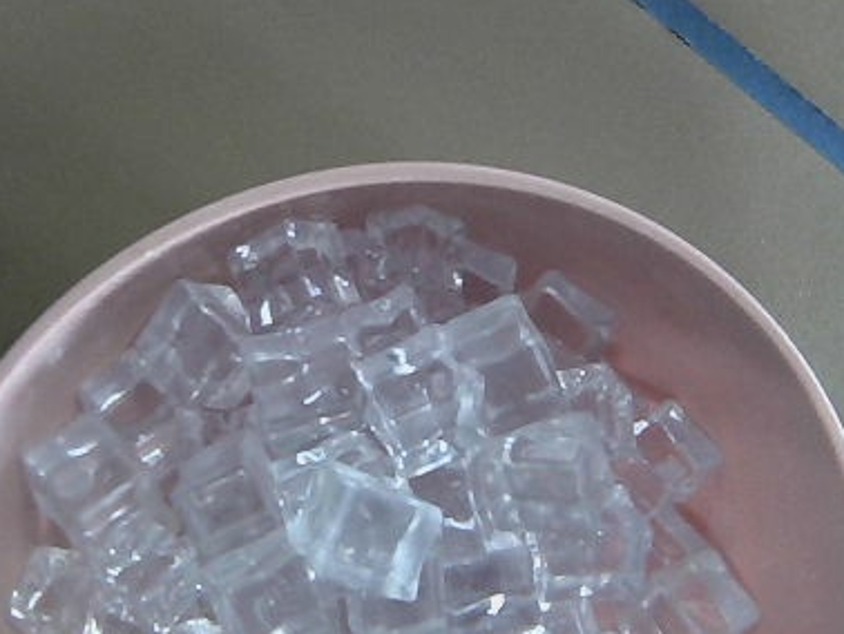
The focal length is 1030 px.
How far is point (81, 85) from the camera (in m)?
0.29
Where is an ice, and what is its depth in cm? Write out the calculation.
Location: (362, 532)
Edge pixels: (301, 508), (425, 559)
Size in pixels = √((425 - 301)² + (559 - 508)²) = 134 px
Real size ≈ 2.8 cm
Distance from the camera = focal length × real size / size in pixels = 1030 × 2.8 / 134 = 21.5 cm
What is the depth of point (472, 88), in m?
0.30
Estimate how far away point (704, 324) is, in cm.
22.9
